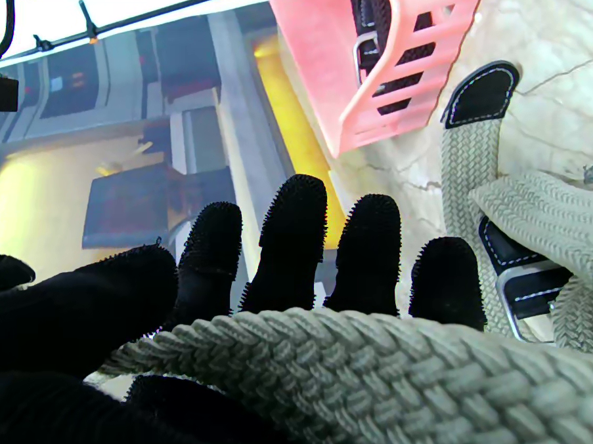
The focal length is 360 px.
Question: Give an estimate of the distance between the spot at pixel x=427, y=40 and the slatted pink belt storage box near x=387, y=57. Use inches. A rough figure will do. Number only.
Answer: 1

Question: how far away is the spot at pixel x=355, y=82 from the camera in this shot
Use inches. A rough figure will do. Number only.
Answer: 13

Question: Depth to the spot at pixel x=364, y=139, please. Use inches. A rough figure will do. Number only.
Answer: 12

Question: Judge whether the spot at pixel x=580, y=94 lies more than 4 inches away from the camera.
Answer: yes

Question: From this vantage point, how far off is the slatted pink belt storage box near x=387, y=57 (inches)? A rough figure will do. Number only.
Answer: 9

